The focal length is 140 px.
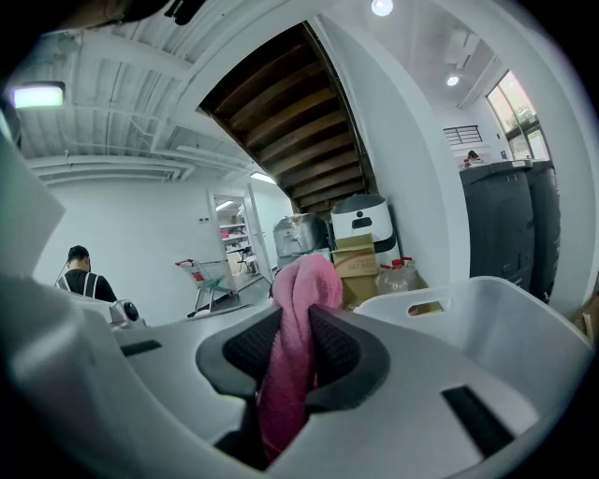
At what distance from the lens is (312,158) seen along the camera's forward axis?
166.8 cm

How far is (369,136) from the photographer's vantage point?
50.30 inches

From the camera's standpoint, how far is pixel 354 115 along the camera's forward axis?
1.42 meters

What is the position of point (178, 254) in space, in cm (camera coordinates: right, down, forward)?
(-180.1, 27.9, 175.1)

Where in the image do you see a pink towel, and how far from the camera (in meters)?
(301, 290), 0.100 meters

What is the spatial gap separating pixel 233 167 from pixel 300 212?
147.4 cm

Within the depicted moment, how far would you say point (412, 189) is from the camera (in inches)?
24.41

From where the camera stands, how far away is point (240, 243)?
206.69 inches

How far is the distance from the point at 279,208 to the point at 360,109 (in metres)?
3.50

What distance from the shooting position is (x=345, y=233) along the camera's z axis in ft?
3.89

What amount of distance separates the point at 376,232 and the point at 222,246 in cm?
250.7

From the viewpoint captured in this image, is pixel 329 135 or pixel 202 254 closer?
pixel 329 135

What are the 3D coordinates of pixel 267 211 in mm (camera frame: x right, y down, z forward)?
(-842, -655, 3818)

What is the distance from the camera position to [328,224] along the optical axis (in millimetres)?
2156

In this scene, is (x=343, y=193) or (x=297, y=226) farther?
(x=343, y=193)

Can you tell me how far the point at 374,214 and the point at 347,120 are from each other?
1.05 m

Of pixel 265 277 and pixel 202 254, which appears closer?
pixel 202 254

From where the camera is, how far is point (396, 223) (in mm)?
1239
